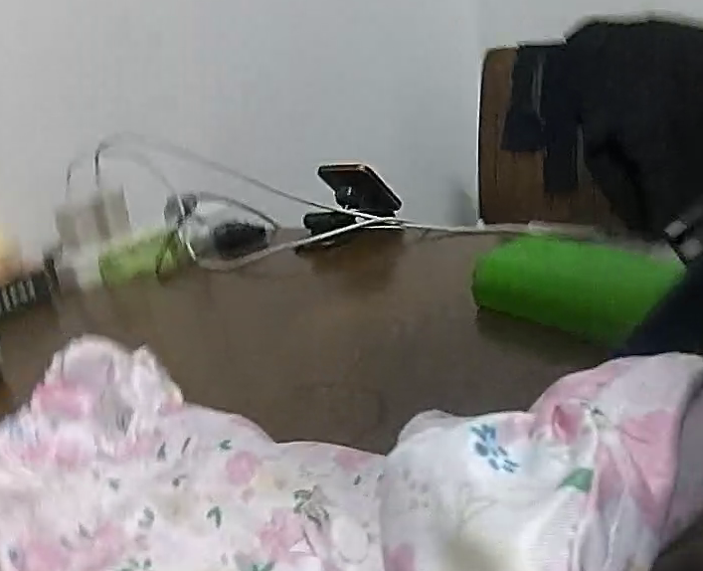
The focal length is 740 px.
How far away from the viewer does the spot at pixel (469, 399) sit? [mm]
around 326 mm
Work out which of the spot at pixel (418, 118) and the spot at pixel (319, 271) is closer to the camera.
the spot at pixel (319, 271)
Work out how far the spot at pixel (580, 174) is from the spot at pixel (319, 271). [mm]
around 527 mm
